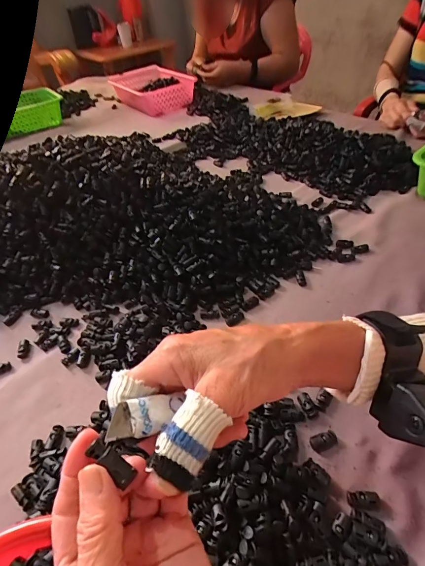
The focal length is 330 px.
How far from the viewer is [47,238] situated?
556 mm

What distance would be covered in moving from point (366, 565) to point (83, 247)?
1.734 feet

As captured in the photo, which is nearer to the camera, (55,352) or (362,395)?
(362,395)

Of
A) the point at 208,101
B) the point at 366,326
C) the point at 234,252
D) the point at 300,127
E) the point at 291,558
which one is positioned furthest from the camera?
the point at 208,101

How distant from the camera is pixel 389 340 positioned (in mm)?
232

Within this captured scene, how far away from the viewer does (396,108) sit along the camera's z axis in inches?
33.93

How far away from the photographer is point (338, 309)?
0.495 metres

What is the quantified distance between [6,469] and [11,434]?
39 mm

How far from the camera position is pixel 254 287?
0.521m

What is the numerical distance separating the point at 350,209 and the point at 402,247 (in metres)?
0.133

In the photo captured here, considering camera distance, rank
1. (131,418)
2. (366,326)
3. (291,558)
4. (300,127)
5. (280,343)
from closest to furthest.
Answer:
(131,418) < (280,343) < (366,326) < (291,558) < (300,127)

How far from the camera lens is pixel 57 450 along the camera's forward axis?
36.8cm

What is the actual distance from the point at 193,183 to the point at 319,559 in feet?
1.745

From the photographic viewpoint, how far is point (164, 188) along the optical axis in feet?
1.850

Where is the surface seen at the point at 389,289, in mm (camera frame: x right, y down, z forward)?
(269, 10, 510)

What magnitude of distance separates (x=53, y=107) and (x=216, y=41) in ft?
2.433

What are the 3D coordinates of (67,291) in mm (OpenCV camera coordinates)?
(-231, 13, 533)

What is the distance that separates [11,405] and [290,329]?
1.265 feet

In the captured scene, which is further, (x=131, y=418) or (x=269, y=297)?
(x=269, y=297)

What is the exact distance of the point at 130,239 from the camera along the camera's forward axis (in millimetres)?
550

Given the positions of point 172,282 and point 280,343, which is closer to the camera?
point 280,343

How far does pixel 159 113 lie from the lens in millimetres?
1055

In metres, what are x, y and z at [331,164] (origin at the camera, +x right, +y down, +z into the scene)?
(0.263, -0.264, 0.742)
